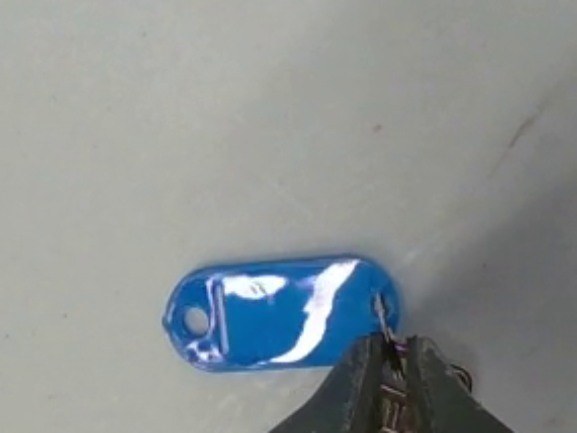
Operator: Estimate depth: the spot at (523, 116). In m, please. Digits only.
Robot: 0.152
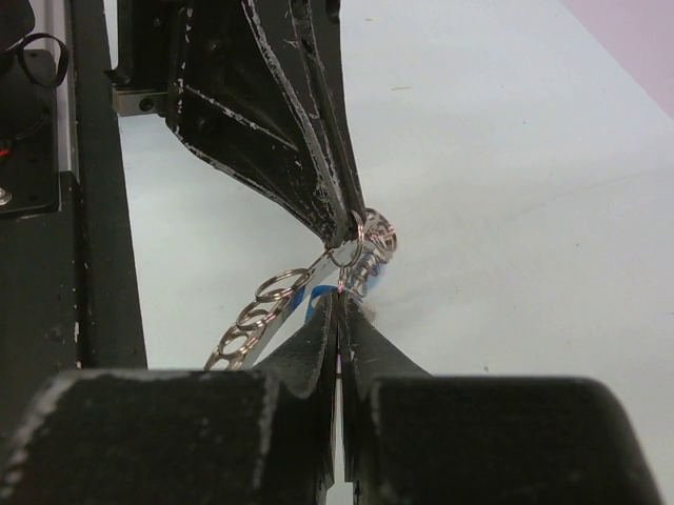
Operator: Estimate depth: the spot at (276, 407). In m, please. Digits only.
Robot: 0.037
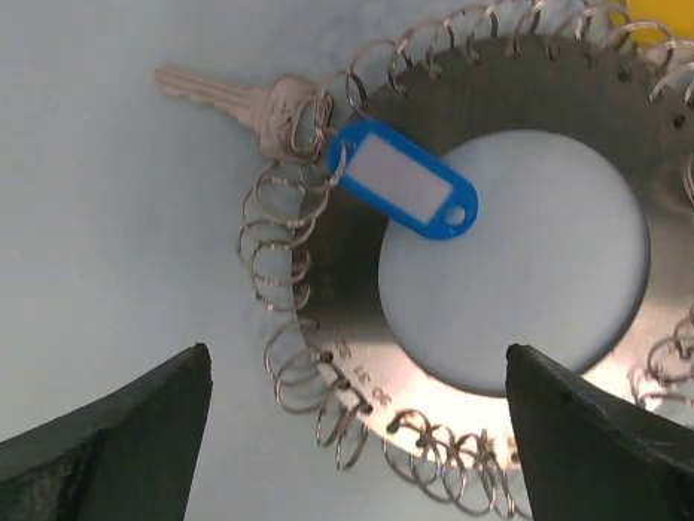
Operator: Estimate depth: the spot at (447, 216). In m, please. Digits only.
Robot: 0.175
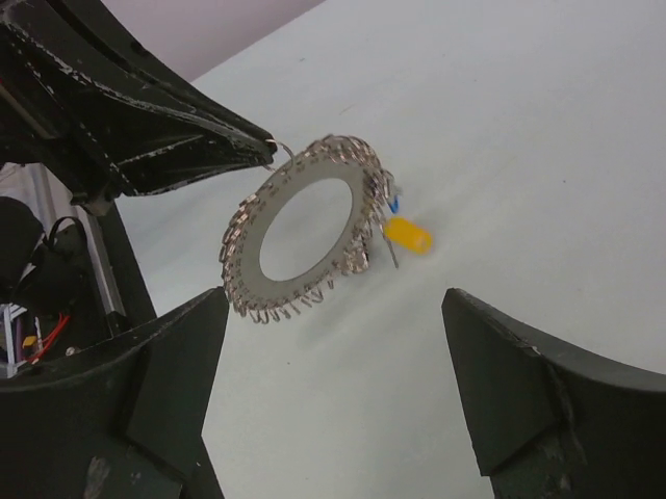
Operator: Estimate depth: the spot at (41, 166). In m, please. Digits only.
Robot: 0.611
